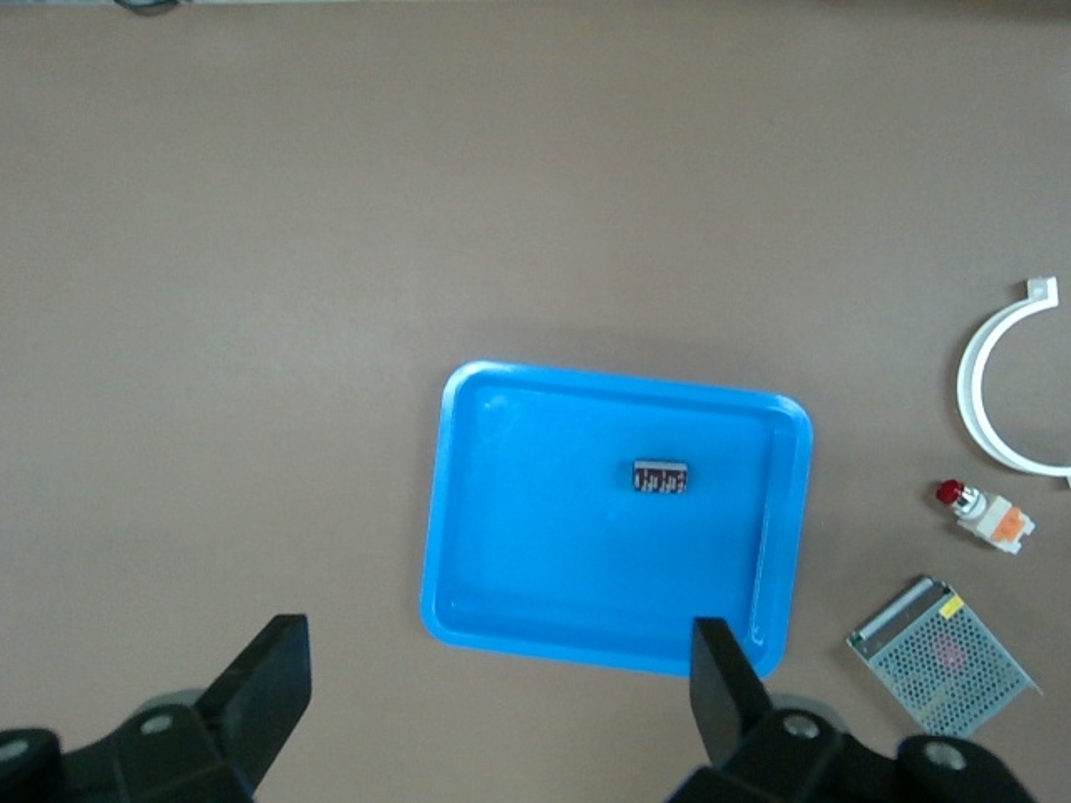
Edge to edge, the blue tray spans 33.4 cm.
